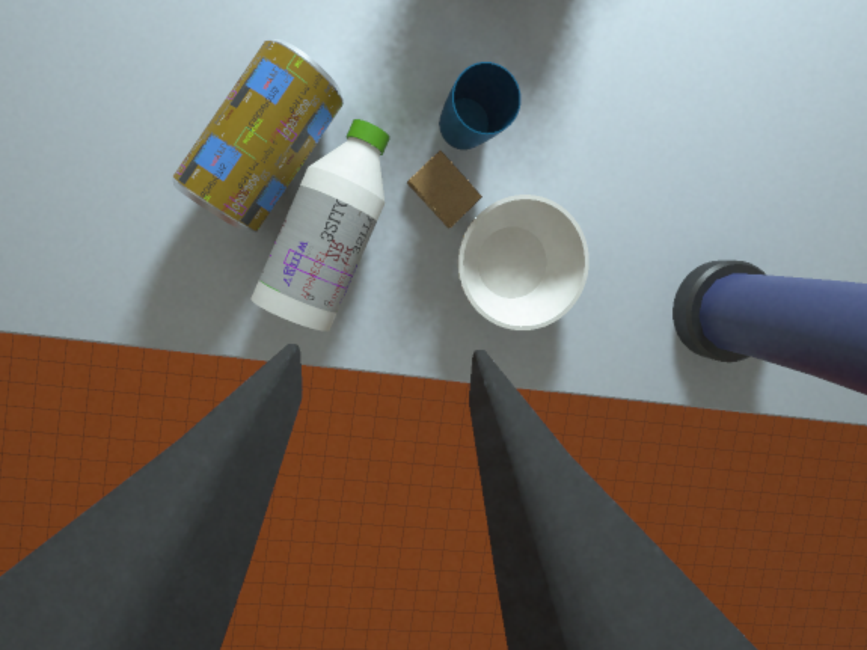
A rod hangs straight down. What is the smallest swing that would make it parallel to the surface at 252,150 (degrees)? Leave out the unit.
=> 76
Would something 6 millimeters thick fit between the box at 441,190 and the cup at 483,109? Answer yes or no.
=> Yes.
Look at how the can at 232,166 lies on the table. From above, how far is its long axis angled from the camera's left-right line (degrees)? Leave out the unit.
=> 55
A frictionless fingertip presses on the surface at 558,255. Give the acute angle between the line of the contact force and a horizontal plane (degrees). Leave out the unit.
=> 47
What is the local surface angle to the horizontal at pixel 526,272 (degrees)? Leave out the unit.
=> 0
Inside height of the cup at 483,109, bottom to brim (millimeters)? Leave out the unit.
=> 62
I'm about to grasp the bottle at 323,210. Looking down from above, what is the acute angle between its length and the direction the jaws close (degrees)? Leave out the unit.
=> 68
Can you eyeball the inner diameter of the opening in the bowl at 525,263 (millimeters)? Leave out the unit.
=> 99
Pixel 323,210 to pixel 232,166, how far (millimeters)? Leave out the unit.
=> 64
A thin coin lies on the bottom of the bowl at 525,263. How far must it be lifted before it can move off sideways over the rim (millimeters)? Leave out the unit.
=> 29
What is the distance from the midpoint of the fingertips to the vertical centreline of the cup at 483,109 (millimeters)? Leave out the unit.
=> 162
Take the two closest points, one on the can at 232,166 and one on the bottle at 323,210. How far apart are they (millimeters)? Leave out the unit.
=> 5
